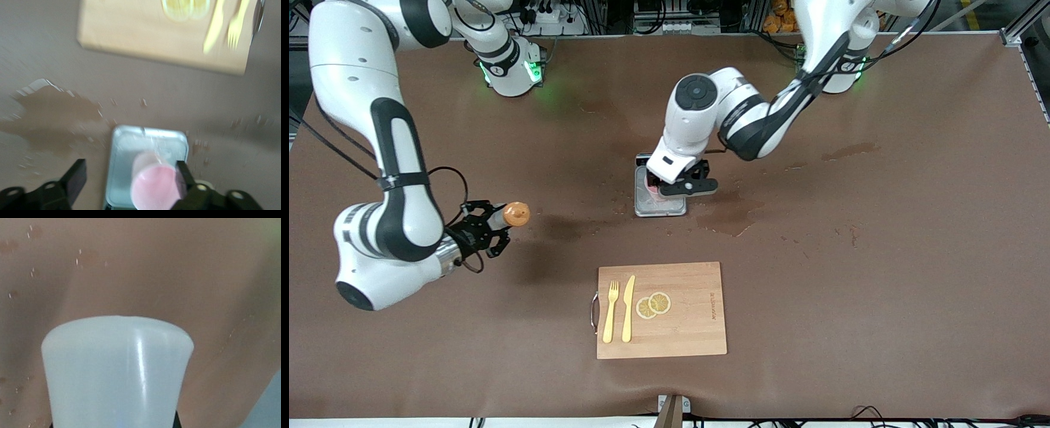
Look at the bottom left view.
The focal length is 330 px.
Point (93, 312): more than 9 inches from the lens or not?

yes

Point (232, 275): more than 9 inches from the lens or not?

yes

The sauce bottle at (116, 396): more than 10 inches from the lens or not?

no

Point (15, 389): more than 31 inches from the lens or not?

no

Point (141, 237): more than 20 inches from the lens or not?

no

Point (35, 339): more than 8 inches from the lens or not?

yes

